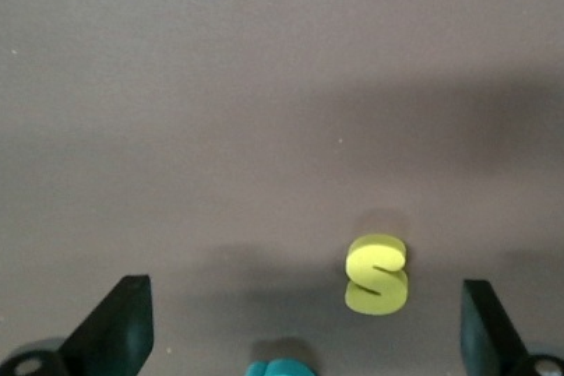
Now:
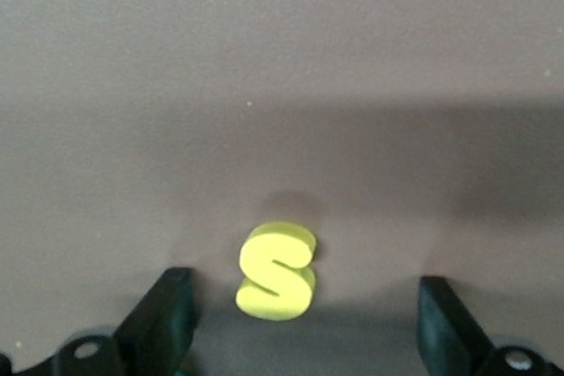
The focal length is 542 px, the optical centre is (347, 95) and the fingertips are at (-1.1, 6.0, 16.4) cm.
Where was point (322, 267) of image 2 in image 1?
[413, 268]
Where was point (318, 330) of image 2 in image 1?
[414, 320]
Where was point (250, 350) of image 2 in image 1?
[358, 340]
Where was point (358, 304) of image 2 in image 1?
[445, 296]
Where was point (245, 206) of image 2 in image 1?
[343, 223]
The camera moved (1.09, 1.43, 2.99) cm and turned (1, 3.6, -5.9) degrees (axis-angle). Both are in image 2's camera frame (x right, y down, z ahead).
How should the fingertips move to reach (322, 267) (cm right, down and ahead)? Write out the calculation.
In image 1: (413, 268)
Lens distortion: small
With the camera's turn undone = (413, 268) rotated by (-1, -3.6, 5.9) degrees = (360, 282)
Parallax in x = 360 - 322 = 38 px
Pixels from centre = 360 - 347 = 13 px
Depth = (focal length · move right - pixels from centre · move ahead) / parallax = (542 · 1.09 - 13 · 2.99) / 38 = (590.78 - 38.87) / 38 = 551.91 / 38 = 14.5 cm
Right of the camera = (x - centre x) · depth / focal length = (322 - 347) · 14.5 / 542 = -0.7 cm
Down from the camera = (y - centre y) · depth / focal length = (267 - 95) · 14.5 / 542 = 4.6 cm
From the fingertips = (right, down, depth) - fingertips = (-0.7, 4.6, 14.5) - (-1.1, 6.0, 16.4) = (0.4, -1.4, -1.9) cm
Is that point where the fingertips would close? maybe
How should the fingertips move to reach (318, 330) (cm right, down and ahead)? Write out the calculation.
In image 1: (414, 320)
Lens distortion: small
With the camera's turn undone = (414, 320) rotated by (-1, -3.6, 5.9) degrees = (356, 334)
Parallax in x = 356 - 318 = 38 px
Pixels from centre = 356 - 347 = 9 px
Depth = (focal length · move right - pixels from centre · move ahead) / parallax = (542 · 1.09 - 9 · 2.99) / 38 = (590.78 - 26.91) / 38 = 563.87 / 38 = 14.8 cm
Right of the camera = (x - centre x) · depth / focal length = (318 - 347) · 14.8 / 542 = -0.8 cm
Down from the camera = (y - centre y) · depth / focal length = (330 - 95) · 14.8 / 542 = 6.4 cm
From the fingertips = (right, down, depth) - fingertips = (-0.8, 6.4, 14.8) - (-1.1, 6.0, 16.4) = (0.3, 0.4, -1.6) cm
Is that point where the fingertips would close? yes
